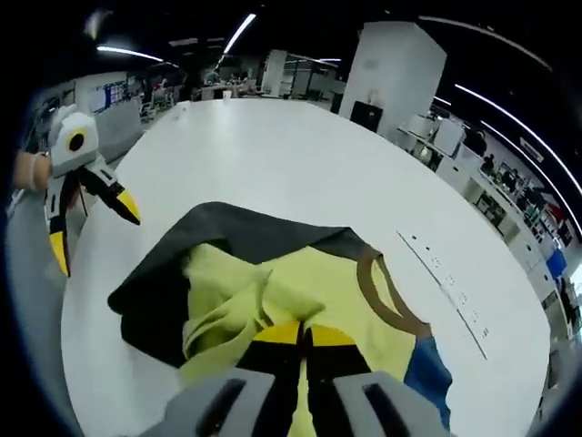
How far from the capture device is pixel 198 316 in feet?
0.43

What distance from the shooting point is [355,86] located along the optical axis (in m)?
2.16

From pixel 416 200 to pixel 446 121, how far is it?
1.94m

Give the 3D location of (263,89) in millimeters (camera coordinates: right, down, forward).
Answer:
(-1096, -4164, 4335)

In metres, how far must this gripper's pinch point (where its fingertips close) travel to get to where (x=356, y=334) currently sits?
0.07

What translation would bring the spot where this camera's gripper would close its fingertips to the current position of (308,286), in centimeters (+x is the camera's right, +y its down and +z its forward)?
(-0.3, -0.1, 6.4)

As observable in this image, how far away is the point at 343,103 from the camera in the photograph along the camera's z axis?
8.095ft

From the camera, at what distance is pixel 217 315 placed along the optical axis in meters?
0.12

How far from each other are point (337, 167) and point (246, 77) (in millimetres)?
5466

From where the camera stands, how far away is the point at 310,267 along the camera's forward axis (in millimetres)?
211

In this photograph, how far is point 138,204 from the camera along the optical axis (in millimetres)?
233

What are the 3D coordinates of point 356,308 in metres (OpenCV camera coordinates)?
(0.057, 0.077, 0.181)

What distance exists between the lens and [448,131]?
1.38m

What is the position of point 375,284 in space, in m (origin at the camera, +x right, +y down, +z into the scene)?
(0.087, 0.060, 0.207)

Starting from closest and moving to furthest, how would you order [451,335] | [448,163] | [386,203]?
1. [451,335]
2. [386,203]
3. [448,163]

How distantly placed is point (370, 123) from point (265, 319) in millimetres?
2558

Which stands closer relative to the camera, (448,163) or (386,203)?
(386,203)

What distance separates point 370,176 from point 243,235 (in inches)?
14.71

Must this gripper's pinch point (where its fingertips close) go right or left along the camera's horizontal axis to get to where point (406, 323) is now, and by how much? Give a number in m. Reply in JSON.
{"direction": "right", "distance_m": 0.103}

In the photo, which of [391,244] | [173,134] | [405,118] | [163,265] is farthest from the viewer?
[405,118]

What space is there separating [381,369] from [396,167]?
1.975 feet

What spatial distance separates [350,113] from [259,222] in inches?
114.87

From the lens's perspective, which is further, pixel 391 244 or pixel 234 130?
pixel 234 130

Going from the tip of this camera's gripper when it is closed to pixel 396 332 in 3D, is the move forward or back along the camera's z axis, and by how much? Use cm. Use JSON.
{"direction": "forward", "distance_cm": 3.0}

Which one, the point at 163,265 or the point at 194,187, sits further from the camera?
the point at 194,187

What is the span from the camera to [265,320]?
0.13m

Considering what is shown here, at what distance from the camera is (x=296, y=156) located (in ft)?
1.46
